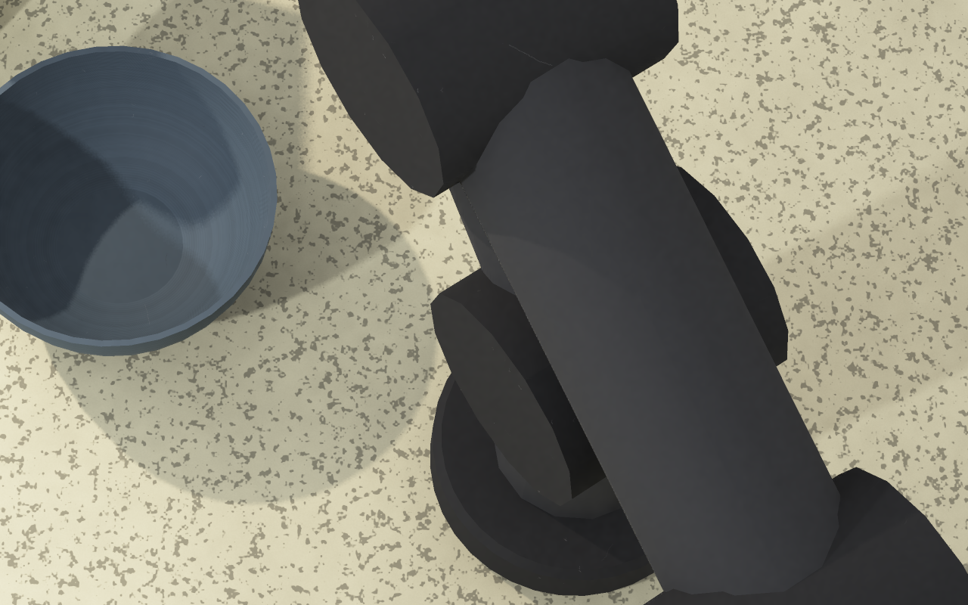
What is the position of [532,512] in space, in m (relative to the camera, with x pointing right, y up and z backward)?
(0.023, -0.099, -1.303)

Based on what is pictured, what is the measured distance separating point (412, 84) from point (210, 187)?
1.164 ft

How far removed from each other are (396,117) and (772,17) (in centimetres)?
42.0

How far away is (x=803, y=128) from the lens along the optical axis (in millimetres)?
1425

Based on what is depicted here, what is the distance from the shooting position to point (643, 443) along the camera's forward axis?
3.514ft

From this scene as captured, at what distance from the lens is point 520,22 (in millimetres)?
1051

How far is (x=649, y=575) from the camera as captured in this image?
133.1 centimetres

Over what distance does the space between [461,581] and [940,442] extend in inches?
9.78

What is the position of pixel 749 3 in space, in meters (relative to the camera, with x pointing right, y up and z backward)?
(0.139, 0.157, -1.450)

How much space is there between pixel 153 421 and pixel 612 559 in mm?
234

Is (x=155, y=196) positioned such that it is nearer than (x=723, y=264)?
No

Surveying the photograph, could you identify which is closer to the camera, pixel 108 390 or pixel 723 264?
pixel 723 264

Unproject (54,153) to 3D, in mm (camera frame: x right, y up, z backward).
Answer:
(-213, 74, -1374)

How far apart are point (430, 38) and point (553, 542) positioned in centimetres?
33.7

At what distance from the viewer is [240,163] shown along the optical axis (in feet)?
4.458

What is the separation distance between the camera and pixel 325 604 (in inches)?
51.80

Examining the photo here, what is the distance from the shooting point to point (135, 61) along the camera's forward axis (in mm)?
1348

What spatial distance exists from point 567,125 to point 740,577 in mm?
187

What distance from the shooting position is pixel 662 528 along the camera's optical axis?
1078 mm

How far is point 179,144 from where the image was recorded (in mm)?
1378
